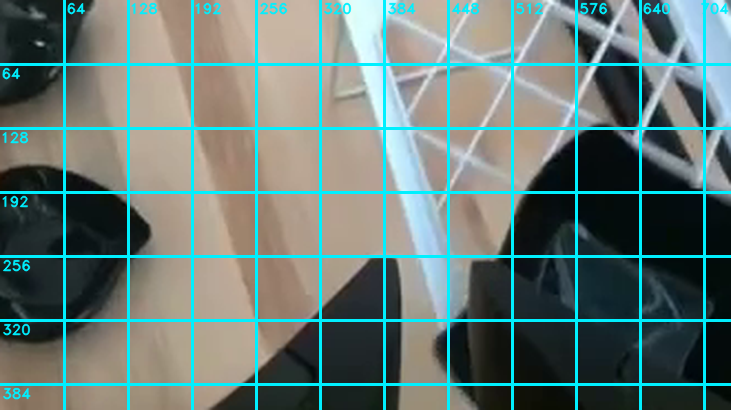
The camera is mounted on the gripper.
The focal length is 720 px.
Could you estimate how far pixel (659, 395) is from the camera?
Approximately 2.6 in.
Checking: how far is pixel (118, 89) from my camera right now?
Approximately 15.4 in.
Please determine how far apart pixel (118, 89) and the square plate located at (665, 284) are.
Looks like 11.8 in.
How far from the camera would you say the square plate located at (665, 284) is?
Close to 7.9 in.
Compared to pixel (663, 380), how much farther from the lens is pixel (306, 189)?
Around 12.2 in deeper.
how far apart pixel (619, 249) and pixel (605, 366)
roughly 5.3 in
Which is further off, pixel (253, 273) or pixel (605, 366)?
Pixel (253, 273) is more distant.
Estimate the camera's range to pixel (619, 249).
It's roughly 7.9 in from the lens.
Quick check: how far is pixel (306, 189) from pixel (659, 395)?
Looks like 12.6 in.
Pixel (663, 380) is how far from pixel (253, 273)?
Around 12.3 in.
